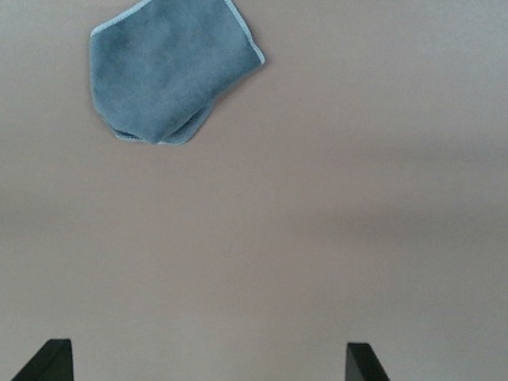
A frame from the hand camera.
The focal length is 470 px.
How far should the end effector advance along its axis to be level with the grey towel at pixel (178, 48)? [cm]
approximately 39.3cm
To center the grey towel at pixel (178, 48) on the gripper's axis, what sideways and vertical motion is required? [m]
left by 0.061m, up by 0.169m
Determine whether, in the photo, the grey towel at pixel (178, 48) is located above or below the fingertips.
above
